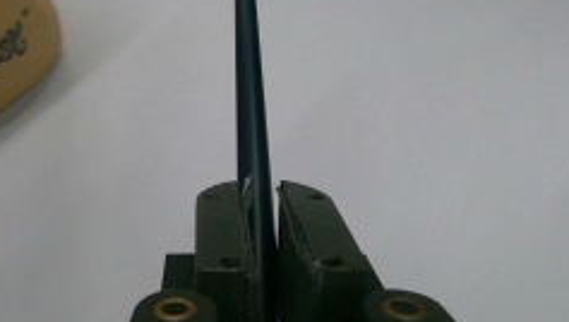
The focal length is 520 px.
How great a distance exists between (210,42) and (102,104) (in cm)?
5.9

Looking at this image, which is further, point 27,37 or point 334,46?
point 334,46

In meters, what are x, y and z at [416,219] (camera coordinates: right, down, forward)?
(0.050, 0.023, 0.211)

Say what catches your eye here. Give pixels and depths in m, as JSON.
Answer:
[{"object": "pen", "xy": [250, 90], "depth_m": 0.105}]

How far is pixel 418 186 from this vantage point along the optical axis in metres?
0.219

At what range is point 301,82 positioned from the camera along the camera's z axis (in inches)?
9.39

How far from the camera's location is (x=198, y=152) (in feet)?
0.704

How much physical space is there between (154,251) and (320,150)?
80 millimetres

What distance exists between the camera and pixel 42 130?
21.1 cm

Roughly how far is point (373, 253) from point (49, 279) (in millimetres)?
122

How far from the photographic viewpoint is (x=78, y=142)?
210 millimetres

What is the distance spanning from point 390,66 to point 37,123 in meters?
0.159

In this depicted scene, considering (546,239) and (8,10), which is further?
(546,239)

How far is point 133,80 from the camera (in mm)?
229

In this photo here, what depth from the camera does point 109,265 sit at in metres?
0.186

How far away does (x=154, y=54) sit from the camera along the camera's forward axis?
0.238 meters

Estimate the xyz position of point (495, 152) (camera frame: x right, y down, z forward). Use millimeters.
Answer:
(86, -3, 231)

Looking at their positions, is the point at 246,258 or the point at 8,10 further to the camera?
the point at 8,10
